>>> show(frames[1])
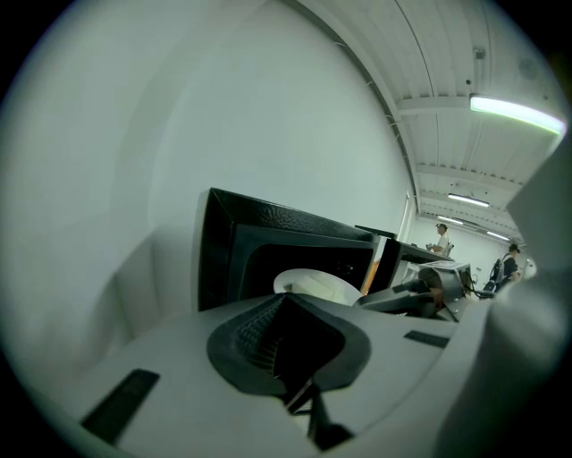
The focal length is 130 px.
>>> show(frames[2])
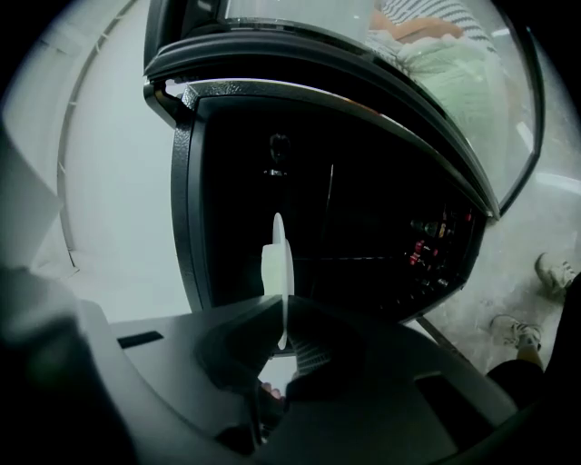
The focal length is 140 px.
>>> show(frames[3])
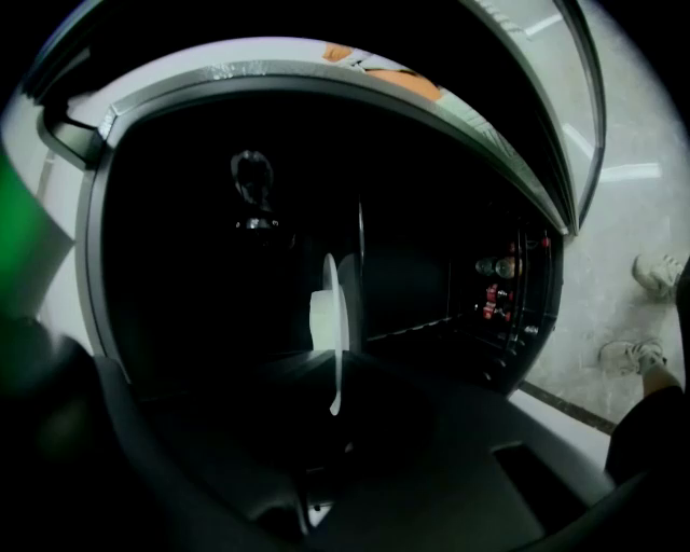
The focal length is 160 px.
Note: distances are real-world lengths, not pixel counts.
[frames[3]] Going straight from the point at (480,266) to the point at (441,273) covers 13.2 centimeters.
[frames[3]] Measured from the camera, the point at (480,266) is 41.4 centimeters away.
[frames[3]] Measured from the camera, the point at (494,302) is 41.2 centimeters away.
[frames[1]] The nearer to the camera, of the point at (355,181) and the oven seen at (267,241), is the oven seen at (267,241).
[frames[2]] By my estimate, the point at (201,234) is 11.7 centimeters from the camera.
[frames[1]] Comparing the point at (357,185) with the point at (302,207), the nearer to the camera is the point at (302,207).
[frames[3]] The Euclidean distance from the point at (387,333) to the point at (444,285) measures 23.0 centimeters.
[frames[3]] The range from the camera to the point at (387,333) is 42.8 centimeters.
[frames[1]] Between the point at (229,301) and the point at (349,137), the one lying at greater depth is the point at (349,137).
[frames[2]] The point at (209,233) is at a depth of 13.4 centimeters.
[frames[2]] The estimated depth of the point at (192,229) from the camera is 11.2 centimeters.
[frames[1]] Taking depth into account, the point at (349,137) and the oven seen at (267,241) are 115.4 centimeters apart.
